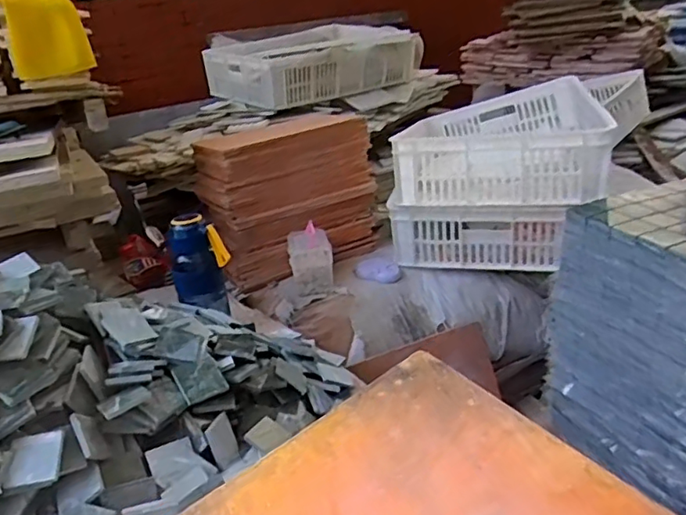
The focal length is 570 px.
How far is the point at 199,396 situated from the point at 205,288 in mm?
362

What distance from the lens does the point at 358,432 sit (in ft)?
1.417

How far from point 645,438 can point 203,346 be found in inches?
31.95

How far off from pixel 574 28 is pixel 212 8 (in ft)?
4.919

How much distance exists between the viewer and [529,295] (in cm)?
130.6

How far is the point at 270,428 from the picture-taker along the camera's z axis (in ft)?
2.182

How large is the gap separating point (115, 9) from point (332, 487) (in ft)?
7.943

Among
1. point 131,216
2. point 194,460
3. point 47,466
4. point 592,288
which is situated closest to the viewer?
point 47,466

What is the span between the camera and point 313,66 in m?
1.603

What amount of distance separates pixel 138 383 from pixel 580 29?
219.9cm

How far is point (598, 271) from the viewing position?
1031mm

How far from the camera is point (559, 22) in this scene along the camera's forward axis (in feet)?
7.067

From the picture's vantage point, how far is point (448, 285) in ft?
4.165

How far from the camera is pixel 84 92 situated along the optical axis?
1.022 m

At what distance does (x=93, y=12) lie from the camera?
2.290 meters

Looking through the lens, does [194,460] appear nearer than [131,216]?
Yes

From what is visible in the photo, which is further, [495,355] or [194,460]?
[495,355]

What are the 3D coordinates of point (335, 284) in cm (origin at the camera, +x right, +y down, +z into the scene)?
(-1.6, 5.7, 119.9)

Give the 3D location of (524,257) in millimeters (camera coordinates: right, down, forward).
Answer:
(389, 1, 1248)

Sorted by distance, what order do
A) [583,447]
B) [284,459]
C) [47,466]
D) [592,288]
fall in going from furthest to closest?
[583,447]
[592,288]
[47,466]
[284,459]

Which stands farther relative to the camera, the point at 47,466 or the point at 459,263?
the point at 459,263

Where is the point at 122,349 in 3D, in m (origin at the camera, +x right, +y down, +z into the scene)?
(-0.253, 0.105, 0.640)

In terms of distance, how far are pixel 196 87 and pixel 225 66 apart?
950 millimetres
